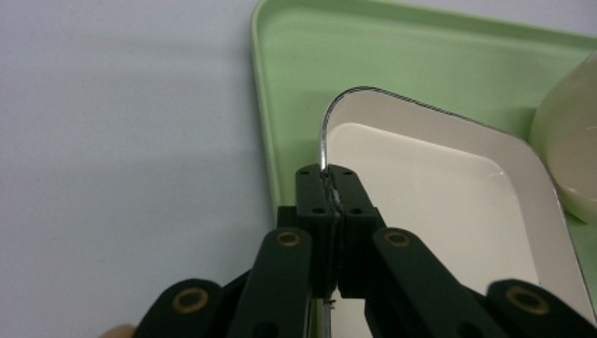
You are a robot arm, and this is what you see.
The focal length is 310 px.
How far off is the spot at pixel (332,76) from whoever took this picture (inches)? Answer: Approx. 6.9 in.
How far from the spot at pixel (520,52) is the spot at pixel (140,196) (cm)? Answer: Approx. 28.7 cm.
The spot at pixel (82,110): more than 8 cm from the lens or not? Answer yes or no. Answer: Yes.
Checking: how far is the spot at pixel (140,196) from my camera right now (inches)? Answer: Approx. 4.8 in.
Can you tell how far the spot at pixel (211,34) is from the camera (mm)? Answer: Approx. 155 mm.
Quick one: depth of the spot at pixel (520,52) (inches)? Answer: Approx. 9.5 in.
